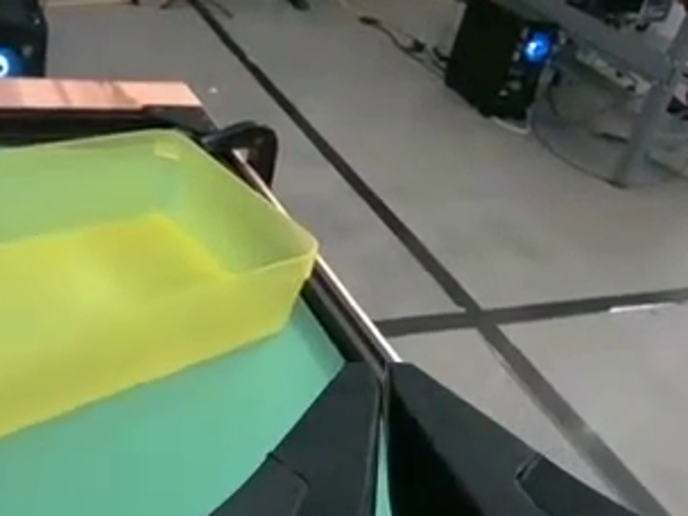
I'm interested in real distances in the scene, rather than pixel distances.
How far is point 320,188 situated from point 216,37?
156.4 centimetres

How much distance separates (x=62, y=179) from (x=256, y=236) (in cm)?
14.4

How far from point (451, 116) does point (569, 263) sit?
1.246 m

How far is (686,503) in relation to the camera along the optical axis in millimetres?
1742

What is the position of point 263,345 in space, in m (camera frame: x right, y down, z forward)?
(-0.053, 0.057, 0.482)

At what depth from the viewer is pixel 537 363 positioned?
2.069m

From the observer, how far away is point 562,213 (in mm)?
2952

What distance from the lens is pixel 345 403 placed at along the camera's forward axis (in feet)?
0.293

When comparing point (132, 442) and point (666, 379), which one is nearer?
point (132, 442)

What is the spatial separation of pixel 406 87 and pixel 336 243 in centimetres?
170.7

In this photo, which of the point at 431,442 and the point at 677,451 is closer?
the point at 431,442

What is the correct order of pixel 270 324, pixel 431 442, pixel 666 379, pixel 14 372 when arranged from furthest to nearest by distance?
pixel 666 379, pixel 270 324, pixel 14 372, pixel 431 442

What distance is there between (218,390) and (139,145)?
0.213 metres

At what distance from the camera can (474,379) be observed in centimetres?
194.3

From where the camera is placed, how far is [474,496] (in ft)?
0.225

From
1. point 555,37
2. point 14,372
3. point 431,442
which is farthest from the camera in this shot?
point 555,37

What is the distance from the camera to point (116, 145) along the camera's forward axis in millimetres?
539

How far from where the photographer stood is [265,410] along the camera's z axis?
1.423 ft

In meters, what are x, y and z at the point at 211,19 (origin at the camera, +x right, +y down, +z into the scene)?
(-0.727, -1.303, 4.046)

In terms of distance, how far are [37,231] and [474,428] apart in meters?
0.497

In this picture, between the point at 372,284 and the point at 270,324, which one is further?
the point at 372,284

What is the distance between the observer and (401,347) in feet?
6.499

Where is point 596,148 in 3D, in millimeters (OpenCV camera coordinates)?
(1240, -539, 3683)
